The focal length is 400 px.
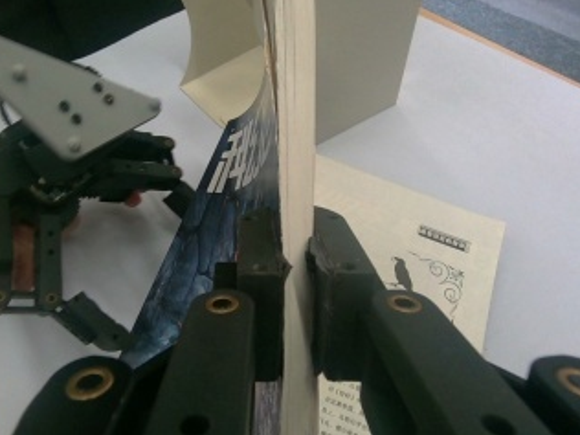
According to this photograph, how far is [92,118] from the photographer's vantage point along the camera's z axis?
0.183m

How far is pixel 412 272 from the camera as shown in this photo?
0.895ft

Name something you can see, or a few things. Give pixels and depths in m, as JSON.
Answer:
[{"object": "printed sheet", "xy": [417, 254], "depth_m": 0.281}]

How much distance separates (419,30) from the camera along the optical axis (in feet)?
1.408

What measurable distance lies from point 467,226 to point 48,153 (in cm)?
26.9

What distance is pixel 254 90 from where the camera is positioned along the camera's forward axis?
15.08 inches

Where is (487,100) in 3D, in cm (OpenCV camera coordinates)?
(17.1, -10.3, 36.5)

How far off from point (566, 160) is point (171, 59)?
1.229 feet

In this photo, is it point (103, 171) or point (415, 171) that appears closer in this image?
point (103, 171)

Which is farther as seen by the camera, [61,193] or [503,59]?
[503,59]

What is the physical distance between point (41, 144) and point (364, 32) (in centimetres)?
22.0

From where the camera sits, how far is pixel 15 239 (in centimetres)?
20.3

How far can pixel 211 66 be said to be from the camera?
1.301 ft

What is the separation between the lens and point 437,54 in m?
0.404

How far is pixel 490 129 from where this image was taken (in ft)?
1.133

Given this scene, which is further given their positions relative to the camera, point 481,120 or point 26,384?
point 481,120

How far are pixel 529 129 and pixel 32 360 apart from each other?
409 mm

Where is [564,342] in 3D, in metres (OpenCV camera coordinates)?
(0.158, 0.072, 0.246)
